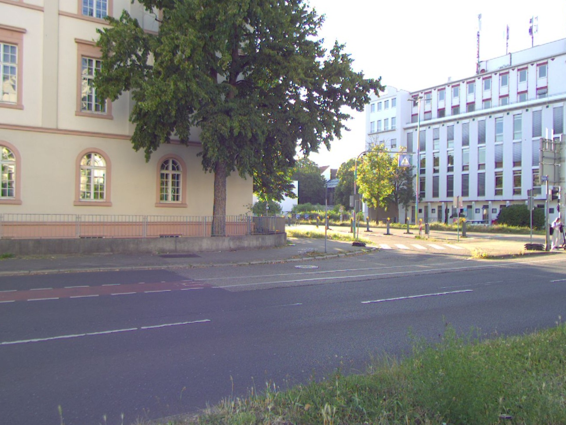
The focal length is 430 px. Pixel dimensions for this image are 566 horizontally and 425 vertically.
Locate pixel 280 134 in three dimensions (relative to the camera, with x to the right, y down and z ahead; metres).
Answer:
(-0.12, -3.04, 17.79)

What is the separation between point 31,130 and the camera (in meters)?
17.7

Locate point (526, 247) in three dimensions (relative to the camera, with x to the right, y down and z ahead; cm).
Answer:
(1106, 151, 2026)

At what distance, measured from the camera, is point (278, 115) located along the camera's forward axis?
17.8 metres

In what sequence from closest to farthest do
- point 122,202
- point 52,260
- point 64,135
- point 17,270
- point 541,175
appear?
1. point 17,270
2. point 52,260
3. point 64,135
4. point 122,202
5. point 541,175

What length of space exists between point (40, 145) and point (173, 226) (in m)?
6.60

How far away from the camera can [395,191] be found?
227 ft

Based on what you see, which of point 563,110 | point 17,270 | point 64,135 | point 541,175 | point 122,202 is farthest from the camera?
point 563,110

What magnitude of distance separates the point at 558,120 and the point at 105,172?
56.2m

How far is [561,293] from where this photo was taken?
8617mm

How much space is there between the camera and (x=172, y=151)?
68.1 feet

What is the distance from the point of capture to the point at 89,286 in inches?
353

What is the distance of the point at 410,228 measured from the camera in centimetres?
4282

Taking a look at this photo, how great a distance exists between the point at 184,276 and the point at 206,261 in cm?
347

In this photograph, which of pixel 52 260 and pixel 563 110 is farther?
pixel 563 110

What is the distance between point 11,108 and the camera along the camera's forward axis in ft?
56.9

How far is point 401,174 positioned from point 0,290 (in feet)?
211

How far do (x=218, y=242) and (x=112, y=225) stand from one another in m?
5.33

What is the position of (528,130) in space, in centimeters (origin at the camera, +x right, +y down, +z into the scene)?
(3195, -1022, 5785)

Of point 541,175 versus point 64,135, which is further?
point 541,175

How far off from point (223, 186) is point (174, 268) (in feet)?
33.1

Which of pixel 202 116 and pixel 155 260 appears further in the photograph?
pixel 202 116

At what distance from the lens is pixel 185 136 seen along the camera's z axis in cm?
1855
